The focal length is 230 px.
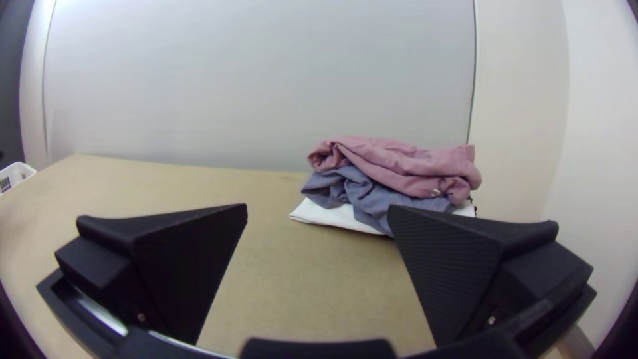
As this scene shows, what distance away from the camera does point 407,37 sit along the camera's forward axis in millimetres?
567

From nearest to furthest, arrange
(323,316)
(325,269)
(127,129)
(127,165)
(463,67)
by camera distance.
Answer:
(323,316), (325,269), (127,165), (127,129), (463,67)

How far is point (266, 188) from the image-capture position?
0.467 meters

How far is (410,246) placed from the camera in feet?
0.276

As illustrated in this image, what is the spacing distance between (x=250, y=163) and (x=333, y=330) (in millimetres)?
505

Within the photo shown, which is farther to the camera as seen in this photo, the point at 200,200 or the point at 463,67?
the point at 463,67

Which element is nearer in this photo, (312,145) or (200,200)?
(200,200)

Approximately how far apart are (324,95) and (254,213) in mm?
357

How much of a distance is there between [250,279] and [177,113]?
0.523m

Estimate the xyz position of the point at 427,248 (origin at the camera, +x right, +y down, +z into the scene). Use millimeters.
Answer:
(39, 35, 71)

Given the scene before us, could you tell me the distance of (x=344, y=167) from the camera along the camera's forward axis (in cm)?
33.6

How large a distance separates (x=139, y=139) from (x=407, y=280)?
765 mm

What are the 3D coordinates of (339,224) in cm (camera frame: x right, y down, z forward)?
(2.9, 10.4, 32.0)

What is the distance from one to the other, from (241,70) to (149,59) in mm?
306

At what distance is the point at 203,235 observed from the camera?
6.7 cm

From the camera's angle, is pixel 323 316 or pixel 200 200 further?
pixel 200 200

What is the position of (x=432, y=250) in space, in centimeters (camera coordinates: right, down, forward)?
(4.0, 3.5, 6.8)

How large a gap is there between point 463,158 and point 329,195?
20.9 centimetres

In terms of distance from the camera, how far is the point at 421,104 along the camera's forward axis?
62.5 centimetres

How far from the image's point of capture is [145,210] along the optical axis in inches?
12.37

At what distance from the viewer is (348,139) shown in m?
0.346

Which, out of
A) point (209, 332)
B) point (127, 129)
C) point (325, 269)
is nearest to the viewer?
point (209, 332)

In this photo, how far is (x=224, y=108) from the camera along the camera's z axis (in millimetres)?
565
